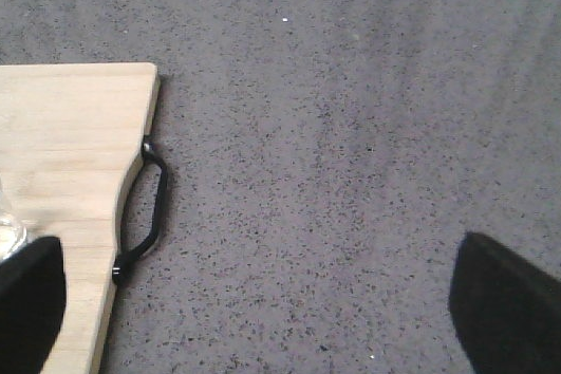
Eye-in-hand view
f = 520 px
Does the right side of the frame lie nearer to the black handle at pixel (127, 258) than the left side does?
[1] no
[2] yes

[1]

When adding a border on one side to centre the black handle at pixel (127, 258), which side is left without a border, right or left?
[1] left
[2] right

[2]

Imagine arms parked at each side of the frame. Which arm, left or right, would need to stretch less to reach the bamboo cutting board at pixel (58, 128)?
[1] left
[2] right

[1]

